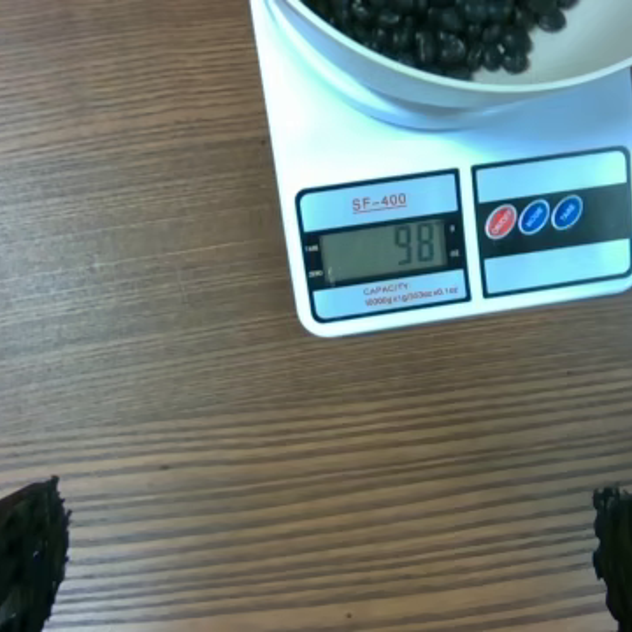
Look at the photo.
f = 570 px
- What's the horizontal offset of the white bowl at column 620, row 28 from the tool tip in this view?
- 9 cm to the right.
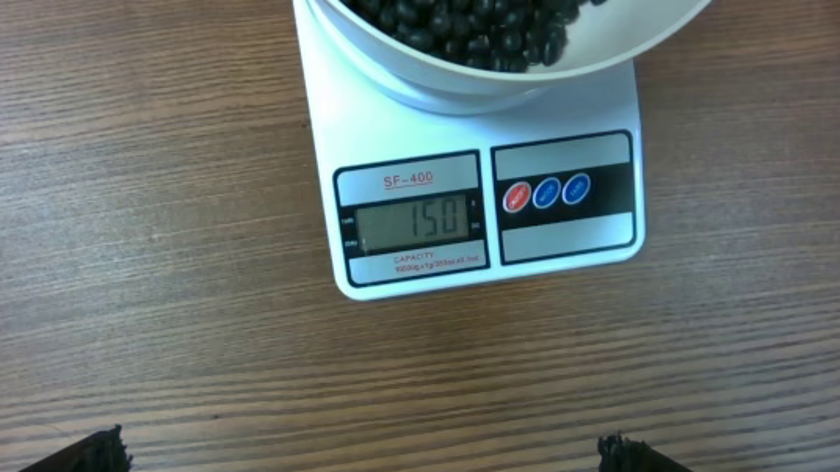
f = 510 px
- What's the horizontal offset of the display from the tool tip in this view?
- 2 cm to the right.
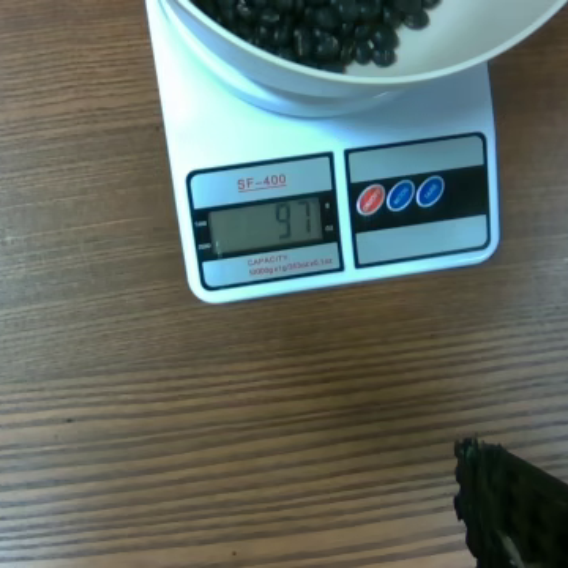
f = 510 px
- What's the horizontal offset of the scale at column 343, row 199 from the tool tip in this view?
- 5 cm to the right.
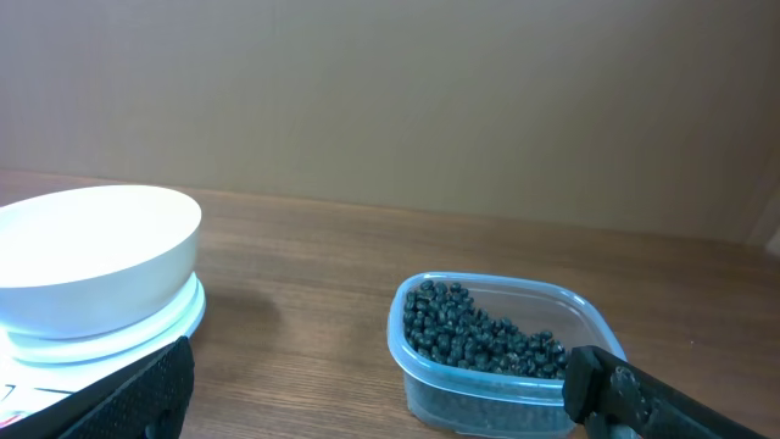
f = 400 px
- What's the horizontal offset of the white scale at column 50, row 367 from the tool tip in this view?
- 24 cm to the left.
